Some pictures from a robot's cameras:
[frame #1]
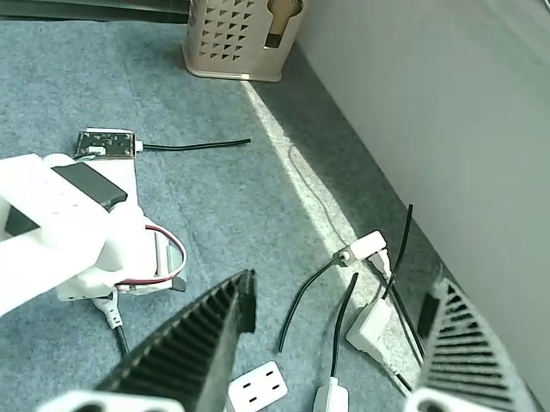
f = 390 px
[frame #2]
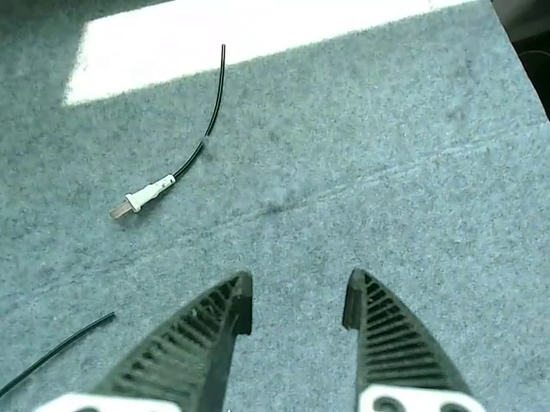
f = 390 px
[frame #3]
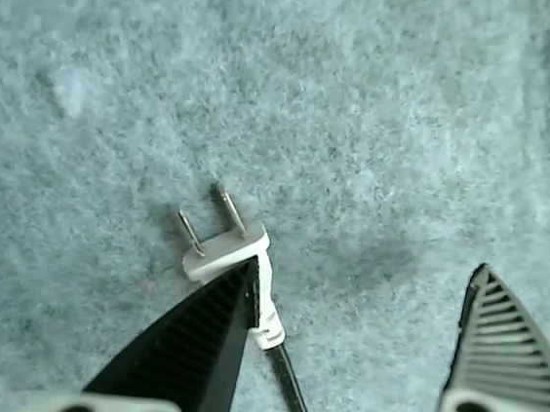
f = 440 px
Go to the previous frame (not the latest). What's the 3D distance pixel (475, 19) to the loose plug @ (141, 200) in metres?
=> ~0.346 m
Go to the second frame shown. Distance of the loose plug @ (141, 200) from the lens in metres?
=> The camera is 0.283 m from the loose plug @ (141, 200).
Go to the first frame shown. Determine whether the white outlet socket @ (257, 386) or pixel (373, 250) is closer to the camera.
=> The white outlet socket @ (257, 386), by the look of it.
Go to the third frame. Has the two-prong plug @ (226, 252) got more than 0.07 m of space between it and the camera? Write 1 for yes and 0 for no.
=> 1
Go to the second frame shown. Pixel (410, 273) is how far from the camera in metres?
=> Close to 0.323 m.
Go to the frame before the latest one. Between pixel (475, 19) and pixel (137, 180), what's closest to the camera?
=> Pixel (137, 180) sits closer.
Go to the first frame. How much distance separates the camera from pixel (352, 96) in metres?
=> 0.569 m from the camera.
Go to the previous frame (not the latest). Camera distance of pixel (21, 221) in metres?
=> Somewhere near 0.286 m.
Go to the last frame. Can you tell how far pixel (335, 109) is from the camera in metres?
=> It's about 0.107 m away.
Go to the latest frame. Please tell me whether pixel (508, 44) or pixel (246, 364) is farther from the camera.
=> Farther: pixel (246, 364)
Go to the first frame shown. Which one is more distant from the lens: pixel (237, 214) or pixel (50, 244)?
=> The farther one is pixel (237, 214).
